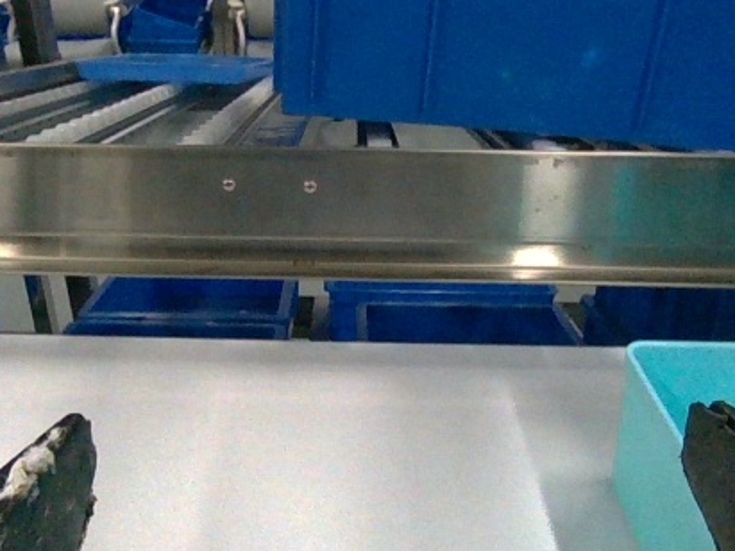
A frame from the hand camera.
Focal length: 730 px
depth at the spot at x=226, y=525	17 in
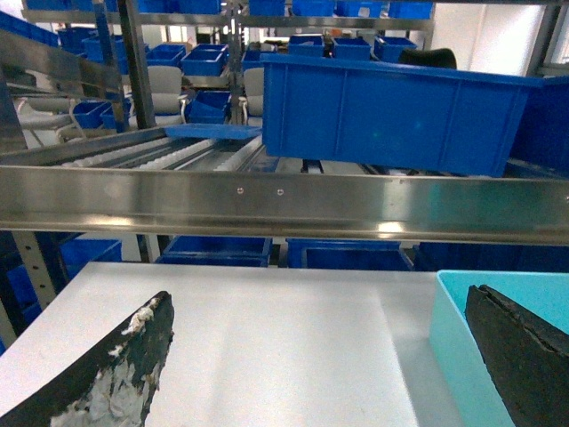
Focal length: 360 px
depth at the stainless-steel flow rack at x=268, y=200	20 in
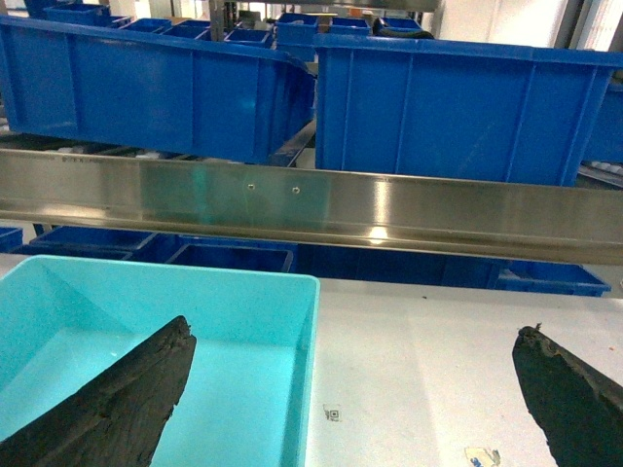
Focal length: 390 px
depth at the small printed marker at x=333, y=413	15 in
